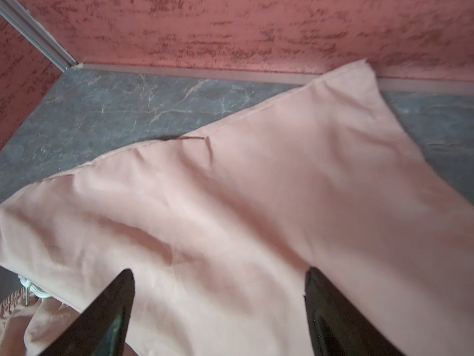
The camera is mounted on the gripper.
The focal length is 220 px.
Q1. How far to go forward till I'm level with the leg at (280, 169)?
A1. approximately 0.156 m

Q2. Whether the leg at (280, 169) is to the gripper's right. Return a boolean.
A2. true

